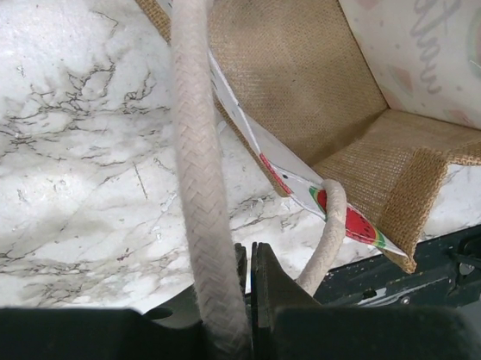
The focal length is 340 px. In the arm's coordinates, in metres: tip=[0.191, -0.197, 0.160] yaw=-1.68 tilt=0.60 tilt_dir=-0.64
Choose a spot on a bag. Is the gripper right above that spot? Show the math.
Bag: at (289, 61)
Going straight down, the gripper lands at: (197, 169)
Error right in the image ≈ 0.078 m
Error up in the image ≈ 0.083 m
Image right, in the arm's axes = (cos(yaw), sin(yaw)) = (cos(-1.68), sin(-1.68)) = (-0.109, -0.994)
Image up, in the arm's axes = (-sin(yaw), cos(yaw)) = (0.994, -0.109)
Move = error right * image right + error up * image up = 0.078 * (-0.109, -0.994) + 0.083 * (0.994, -0.109) = (0.074, -0.087) m
Target = tip + move = (0.191, -0.197) + (0.074, -0.087) = (0.265, -0.284) m
Length of the move = sqrt(0.074^2 + (-0.087)^2) = 0.114 m
Lined up (within 0.02 m)? 0.114 >= 0.02, so no
